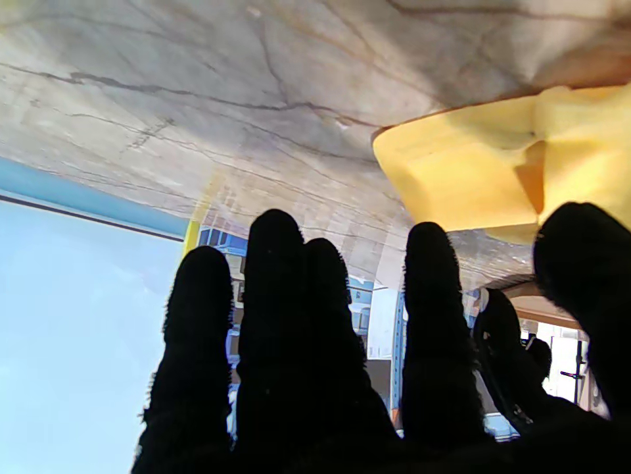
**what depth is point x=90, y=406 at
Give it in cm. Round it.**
From where the picture was taken, point x=90, y=406 is about 32 cm away.

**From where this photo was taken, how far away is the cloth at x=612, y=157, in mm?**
The estimated depth of the cloth at x=612, y=157 from the camera is 84 mm.

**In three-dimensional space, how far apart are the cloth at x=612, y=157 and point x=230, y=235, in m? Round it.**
distance from the cloth at x=612, y=157 to point x=230, y=235 is roughly 0.37 m

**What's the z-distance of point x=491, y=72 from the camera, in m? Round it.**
Seen from the camera, point x=491, y=72 lies at a depth of 0.09 m.

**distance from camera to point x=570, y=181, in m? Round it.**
The camera is separated from point x=570, y=181 by 0.10 m.

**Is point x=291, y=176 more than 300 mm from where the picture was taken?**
No

